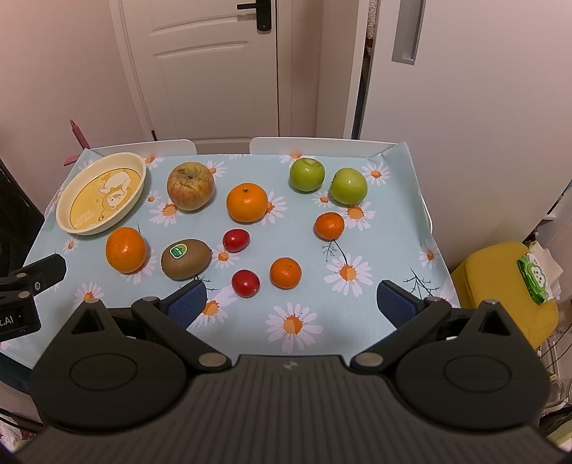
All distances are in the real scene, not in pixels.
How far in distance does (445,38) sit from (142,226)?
60.8 centimetres

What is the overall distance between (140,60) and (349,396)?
1.521m

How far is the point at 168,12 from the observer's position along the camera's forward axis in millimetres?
862

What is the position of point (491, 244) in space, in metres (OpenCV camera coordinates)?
(0.792, 0.098, 0.818)

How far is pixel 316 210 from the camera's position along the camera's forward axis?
392 mm

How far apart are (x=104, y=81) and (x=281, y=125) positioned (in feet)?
3.186

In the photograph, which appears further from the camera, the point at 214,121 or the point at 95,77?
the point at 214,121

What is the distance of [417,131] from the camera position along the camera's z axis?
496 millimetres

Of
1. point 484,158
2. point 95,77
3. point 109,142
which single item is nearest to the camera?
point 484,158

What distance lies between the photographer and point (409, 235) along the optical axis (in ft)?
1.183

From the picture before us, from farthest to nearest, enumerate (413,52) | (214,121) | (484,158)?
(214,121), (484,158), (413,52)

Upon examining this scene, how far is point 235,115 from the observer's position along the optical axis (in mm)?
1328

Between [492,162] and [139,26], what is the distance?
1.530 meters

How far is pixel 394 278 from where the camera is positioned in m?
0.318

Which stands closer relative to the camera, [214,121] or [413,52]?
[413,52]

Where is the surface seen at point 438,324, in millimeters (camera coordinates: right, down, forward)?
(47, 34, 70)

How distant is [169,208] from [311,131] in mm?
1158

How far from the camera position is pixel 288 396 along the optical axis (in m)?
0.045

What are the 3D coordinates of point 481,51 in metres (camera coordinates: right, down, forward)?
(0.368, -0.321, 0.330)

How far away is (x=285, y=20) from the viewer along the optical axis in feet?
3.050

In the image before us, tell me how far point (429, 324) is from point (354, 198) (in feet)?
1.038

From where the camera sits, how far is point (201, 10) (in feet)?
2.876

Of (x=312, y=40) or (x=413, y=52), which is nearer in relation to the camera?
(x=413, y=52)
